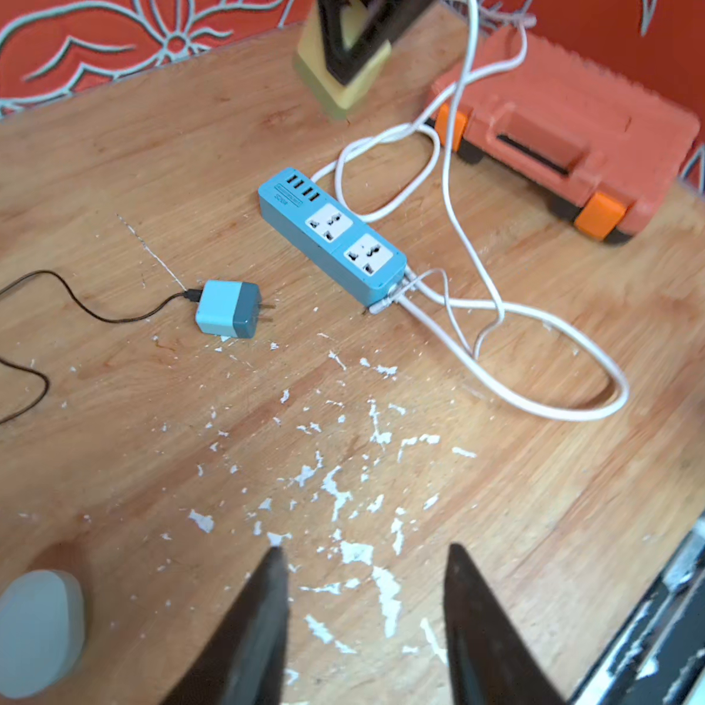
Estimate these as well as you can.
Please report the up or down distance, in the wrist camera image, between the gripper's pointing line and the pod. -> 15.4 cm down.
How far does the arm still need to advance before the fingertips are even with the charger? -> 24.2 cm.
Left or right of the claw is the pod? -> Left.
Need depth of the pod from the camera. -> 22.8 cm.
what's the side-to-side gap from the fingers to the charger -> 11.1 cm to the left.
